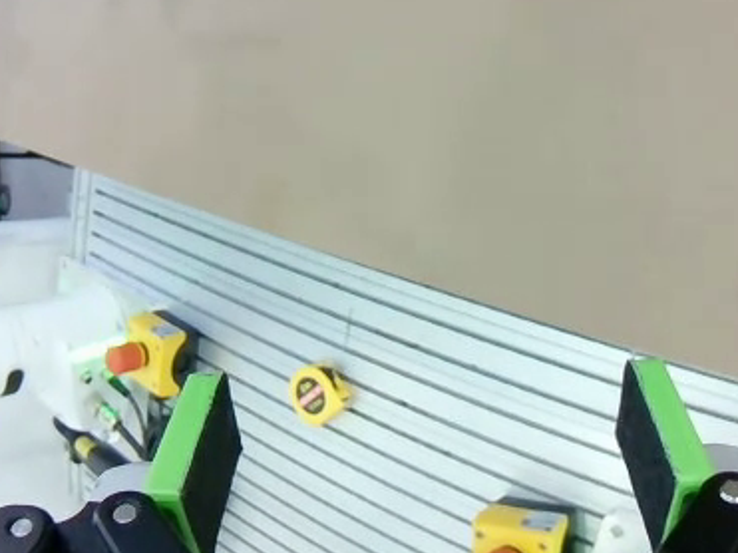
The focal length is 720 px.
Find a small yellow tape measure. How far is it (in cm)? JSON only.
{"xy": [321, 394], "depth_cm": 69.6}
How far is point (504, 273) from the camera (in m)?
0.45
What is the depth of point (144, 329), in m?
0.80
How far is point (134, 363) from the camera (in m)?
0.77
